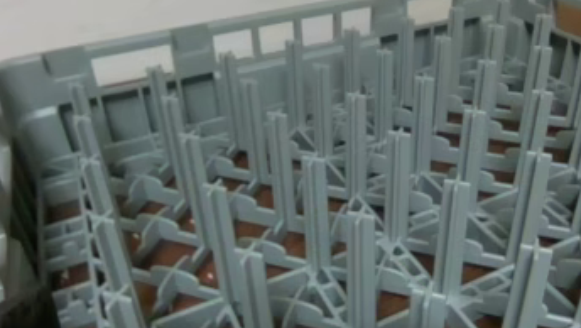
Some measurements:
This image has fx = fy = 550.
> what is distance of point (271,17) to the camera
Roughly 18.1 inches
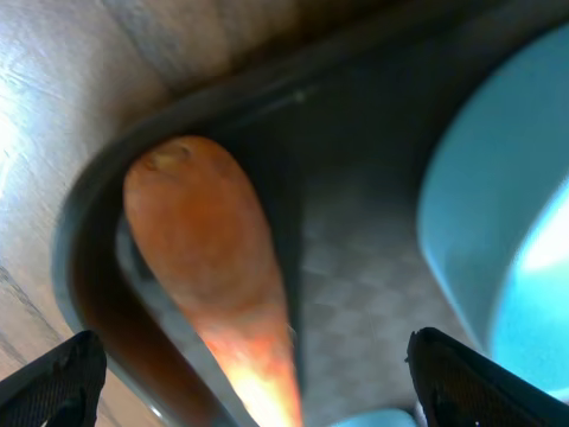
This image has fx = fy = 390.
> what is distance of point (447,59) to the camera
Roughly 4.2 inches
